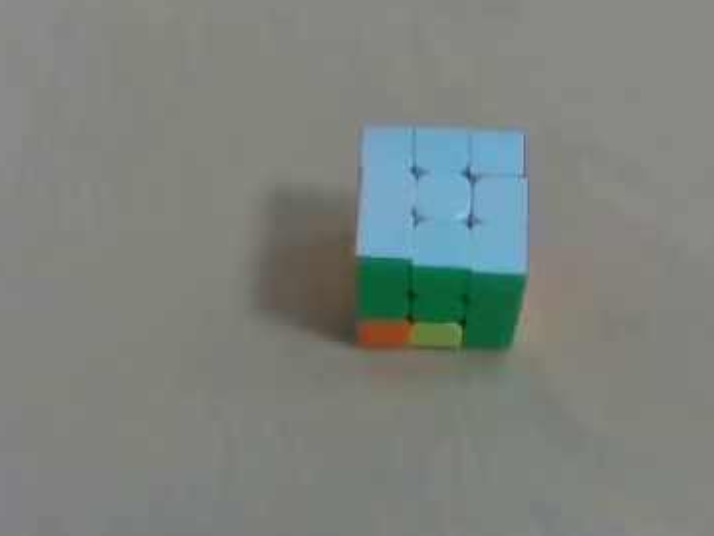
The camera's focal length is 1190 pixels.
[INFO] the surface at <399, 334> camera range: 13 inches
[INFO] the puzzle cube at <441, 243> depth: 12 inches
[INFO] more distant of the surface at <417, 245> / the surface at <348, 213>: the surface at <348, 213>
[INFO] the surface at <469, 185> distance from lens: 13 inches
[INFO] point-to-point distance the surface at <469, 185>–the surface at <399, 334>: 2 inches
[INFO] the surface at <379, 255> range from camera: 12 inches
